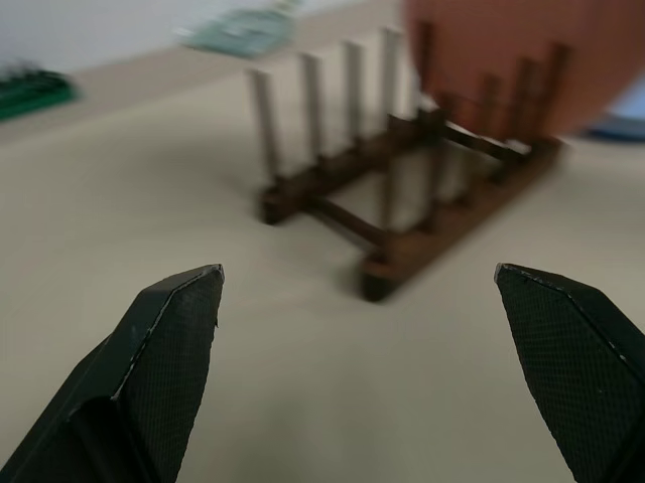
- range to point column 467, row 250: 23.8 cm
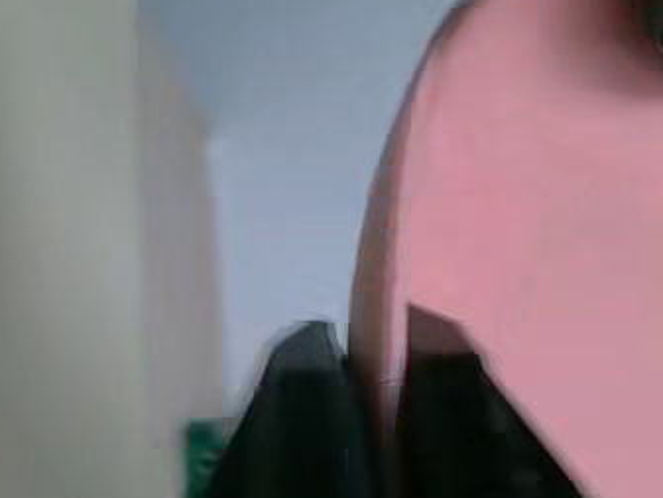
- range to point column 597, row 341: 14.5 cm
